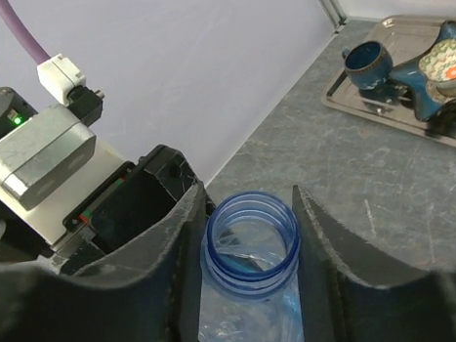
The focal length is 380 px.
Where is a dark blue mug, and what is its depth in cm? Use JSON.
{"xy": [368, 63], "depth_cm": 74.2}
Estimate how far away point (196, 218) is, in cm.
12.2
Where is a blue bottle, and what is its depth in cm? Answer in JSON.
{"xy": [233, 286], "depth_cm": 12.4}
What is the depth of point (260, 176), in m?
0.780
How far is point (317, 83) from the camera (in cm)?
85.2
